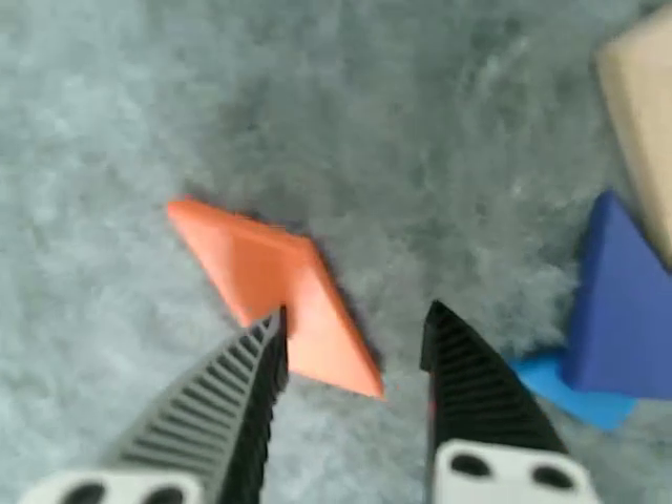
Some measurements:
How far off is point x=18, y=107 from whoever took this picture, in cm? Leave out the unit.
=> 10.2
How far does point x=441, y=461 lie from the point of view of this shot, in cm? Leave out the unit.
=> 7.3
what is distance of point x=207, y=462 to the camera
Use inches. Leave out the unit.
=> 3.0
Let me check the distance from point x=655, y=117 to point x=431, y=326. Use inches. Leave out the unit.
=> 2.6
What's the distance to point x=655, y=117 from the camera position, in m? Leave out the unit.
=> 0.102
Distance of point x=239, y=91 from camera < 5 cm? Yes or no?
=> No
